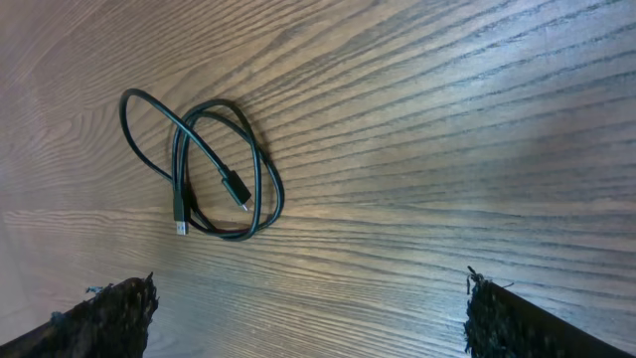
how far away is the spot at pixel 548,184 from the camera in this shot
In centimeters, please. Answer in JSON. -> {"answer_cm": 15.0}
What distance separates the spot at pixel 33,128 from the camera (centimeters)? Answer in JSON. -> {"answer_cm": 49.6}
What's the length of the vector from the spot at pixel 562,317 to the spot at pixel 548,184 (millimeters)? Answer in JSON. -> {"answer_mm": 68}
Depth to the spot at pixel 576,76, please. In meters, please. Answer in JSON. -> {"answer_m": 0.136}
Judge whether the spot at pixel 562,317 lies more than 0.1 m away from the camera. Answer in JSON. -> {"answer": true}
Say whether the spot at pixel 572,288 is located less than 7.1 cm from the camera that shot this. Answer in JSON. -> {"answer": false}
